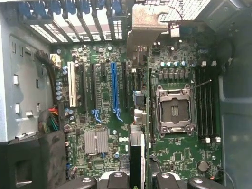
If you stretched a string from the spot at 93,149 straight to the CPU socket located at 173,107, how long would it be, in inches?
Approximately 6.9 in.

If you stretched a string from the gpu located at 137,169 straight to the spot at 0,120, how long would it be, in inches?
Approximately 7.3 in.

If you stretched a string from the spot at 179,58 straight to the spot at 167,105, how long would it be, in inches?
Approximately 3.8 in.

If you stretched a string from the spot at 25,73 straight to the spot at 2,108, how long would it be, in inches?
Approximately 2.8 in.

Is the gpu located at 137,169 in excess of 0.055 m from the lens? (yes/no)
yes

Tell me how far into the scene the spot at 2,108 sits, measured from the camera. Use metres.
It's 0.223 m away.

